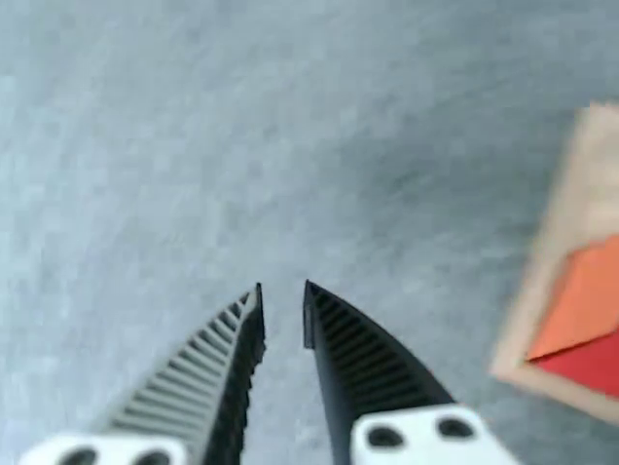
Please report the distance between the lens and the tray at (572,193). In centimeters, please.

17.4 centimeters.

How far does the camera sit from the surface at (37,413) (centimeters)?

21.2 centimeters.

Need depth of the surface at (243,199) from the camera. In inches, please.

7.4 inches.

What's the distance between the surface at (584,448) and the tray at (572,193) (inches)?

4.3 inches.

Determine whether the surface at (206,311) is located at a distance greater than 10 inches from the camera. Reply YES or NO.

NO.

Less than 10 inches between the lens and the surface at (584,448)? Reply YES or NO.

YES.

